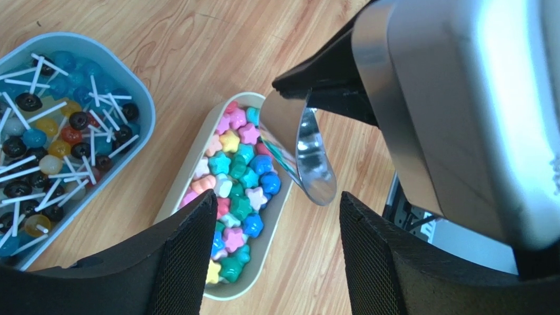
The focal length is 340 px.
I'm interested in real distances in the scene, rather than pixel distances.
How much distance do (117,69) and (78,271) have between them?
0.787 feet

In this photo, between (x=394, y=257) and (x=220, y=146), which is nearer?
(x=394, y=257)

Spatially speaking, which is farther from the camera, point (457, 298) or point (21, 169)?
point (21, 169)

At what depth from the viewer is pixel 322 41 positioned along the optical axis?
461 mm

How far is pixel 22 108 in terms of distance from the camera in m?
0.243

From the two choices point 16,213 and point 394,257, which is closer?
point 394,257

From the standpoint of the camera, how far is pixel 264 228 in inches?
13.58

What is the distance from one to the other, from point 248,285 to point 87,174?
166mm

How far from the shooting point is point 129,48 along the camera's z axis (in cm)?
30.8

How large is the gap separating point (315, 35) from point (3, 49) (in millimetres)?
336

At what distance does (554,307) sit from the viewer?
3.7cm

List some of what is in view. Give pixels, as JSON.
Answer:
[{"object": "spoon", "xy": [310, 164]}]

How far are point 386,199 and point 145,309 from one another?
48.3cm

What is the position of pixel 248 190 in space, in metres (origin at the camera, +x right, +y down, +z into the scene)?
(-0.032, 0.033, 0.343)

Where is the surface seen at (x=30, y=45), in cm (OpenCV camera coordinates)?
(-16.9, -7.6, 22.7)

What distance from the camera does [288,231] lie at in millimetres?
397

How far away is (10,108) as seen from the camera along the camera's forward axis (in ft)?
0.776

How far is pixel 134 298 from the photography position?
0.215 ft
